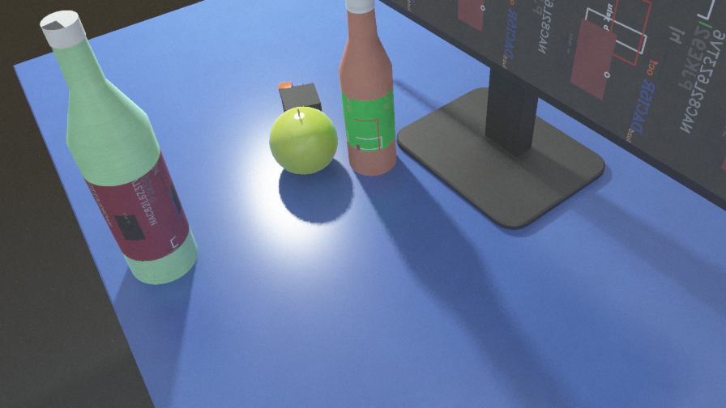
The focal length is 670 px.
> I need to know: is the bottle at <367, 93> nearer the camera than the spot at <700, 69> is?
No
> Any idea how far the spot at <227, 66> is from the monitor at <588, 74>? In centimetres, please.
Estimated: 56.9 centimetres.
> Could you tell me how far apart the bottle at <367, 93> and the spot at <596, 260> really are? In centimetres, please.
30.4 centimetres or so.
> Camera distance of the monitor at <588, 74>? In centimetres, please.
Depth: 64.2 centimetres.
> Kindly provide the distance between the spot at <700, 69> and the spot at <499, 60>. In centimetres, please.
About 23.8 centimetres, straight-line.
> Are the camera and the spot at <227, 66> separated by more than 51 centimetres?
Yes
